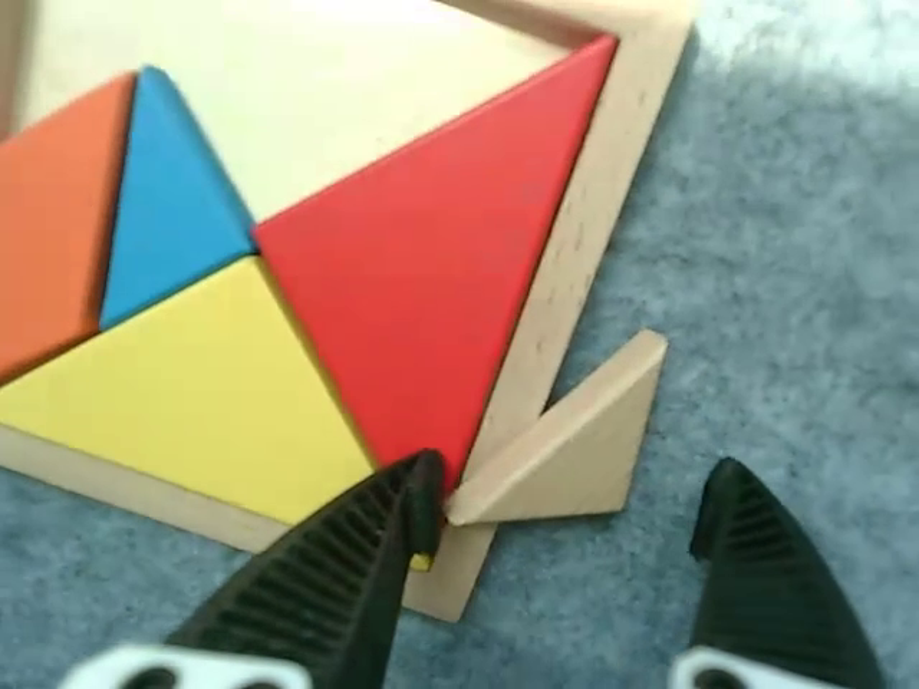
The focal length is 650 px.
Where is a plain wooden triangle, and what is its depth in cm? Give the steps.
Position in the image: (567, 447)
Endpoints: (543, 413), (621, 507)
Size in the image = sqrt((621 - 543)**2 + (507 - 413)**2) = 122 px
True size ~ 2.4 cm
Depth = focal length * true size / size in the image = 650 * 2.4 / 122 = 12.8 cm
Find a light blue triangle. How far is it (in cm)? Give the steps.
Position in the image: (165, 201)
Endpoints: (118, 197), (250, 217)
Size in the image = sqrt((250 - 118)**2 + (217 - 197)**2) = 134 px
True size ~ 2.3 cm
Depth = focal length * true size / size in the image = 650 * 2.3 / 134 = 11.2 cm
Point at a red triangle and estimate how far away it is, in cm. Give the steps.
Position in the image: (432, 259)
Endpoints: (326, 188), (535, 264)
Size in the image = sqrt((535 - 326)**2 + (264 - 188)**2) = 222 px
True size ~ 3.8 cm
Depth = focal length * true size / size in the image = 650 * 3.8 / 222 = 11.1 cm
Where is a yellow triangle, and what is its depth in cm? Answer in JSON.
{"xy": [203, 389], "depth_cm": 12.2}
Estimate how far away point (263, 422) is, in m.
0.12
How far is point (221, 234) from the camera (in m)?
0.12
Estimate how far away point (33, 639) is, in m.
0.15
